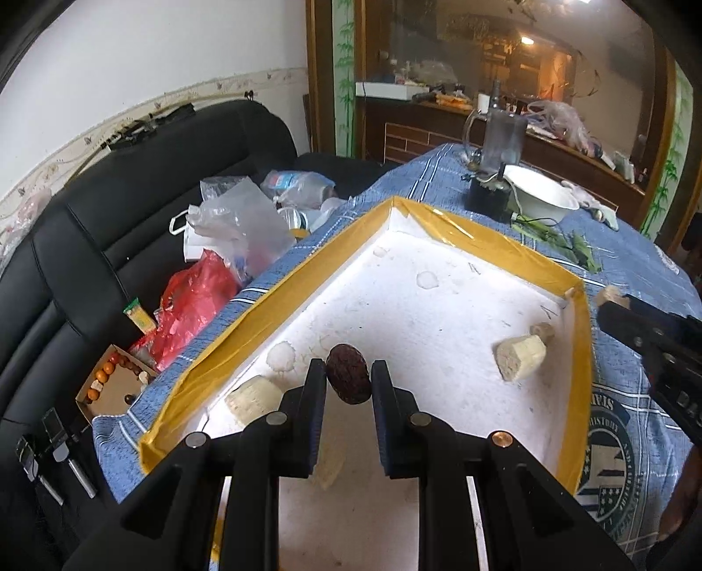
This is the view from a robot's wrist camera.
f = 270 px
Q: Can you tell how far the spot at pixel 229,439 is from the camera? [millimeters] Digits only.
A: 70
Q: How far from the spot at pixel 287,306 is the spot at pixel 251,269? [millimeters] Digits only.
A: 384
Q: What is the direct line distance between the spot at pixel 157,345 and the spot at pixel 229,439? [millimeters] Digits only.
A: 470
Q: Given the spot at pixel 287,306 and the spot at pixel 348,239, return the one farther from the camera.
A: spot at pixel 348,239
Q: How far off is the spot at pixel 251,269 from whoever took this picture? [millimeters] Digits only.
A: 541
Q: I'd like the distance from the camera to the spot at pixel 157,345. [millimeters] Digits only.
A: 410
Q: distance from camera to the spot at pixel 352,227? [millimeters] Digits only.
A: 236
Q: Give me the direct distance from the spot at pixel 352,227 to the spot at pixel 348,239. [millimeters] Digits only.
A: 11
